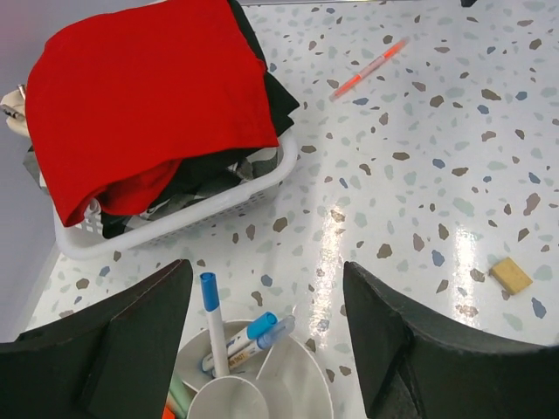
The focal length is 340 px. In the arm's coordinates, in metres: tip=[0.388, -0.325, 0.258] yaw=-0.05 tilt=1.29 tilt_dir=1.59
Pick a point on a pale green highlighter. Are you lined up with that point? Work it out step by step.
Pale green highlighter: pixel (179, 397)
Going straight down, the gripper lands at: (325, 329)
Gap right in the image ≈ -0.109 m
Gap up in the image ≈ -0.061 m
Image right, in the arm's axes = (cos(yaw), sin(yaw)) = (cos(-0.05), sin(-0.05)) = (0.999, -0.050)
Image up, in the arm's axes = (-sin(yaw), cos(yaw)) = (0.050, 0.999)
Move = gap right × image right + gap up × image up = -0.109 × (0.999, -0.050) + (-0.061) × (0.050, 0.999) = (-0.112, -0.055) m
Target = tip + move = (0.388, -0.325) + (-0.112, -0.055) = (0.276, -0.380) m
Distance to move = √((-0.112)² + (-0.055)²) = 0.125 m
Lined up (within 0.02 m)? 0.125 ≥ 0.02, so no
